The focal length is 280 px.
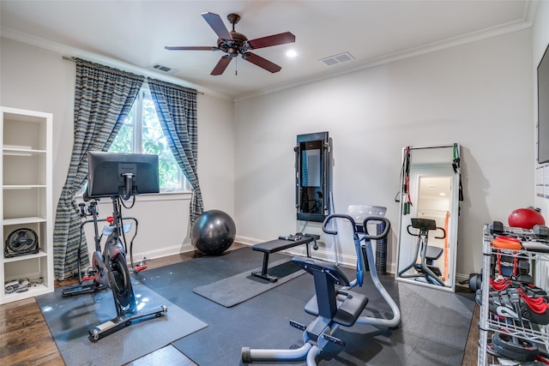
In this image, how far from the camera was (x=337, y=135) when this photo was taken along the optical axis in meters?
4.40

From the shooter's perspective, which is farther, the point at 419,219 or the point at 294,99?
the point at 294,99

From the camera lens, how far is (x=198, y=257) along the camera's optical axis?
15.1ft

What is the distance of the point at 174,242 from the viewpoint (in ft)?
15.8

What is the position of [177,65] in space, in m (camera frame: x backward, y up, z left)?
(-4.18, 1.75, 1.45)

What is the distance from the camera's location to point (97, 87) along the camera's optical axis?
3867 mm

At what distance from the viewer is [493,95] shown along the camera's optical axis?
10.5 ft

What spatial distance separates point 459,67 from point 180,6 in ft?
10.6

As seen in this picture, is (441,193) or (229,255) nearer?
(441,193)

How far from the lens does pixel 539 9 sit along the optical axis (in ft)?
8.54

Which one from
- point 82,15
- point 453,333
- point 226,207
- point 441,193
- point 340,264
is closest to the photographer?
point 453,333

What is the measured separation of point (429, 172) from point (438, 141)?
413 millimetres

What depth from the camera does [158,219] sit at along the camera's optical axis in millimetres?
4605

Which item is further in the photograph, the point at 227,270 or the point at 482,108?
the point at 227,270

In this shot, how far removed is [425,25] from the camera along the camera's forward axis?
10.1 ft

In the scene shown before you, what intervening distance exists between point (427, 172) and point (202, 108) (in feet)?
12.9

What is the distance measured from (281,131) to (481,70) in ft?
9.64

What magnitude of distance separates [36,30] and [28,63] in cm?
43

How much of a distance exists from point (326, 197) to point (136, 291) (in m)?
2.86

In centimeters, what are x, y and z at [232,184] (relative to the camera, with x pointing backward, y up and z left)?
(-588, -4, 87)

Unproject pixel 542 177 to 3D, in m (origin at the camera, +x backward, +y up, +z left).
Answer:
(-2.46, 0.05, -2.34)

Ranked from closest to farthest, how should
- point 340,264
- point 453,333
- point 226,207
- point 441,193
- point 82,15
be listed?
point 453,333 → point 82,15 → point 441,193 → point 340,264 → point 226,207

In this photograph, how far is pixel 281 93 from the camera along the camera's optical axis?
16.8ft
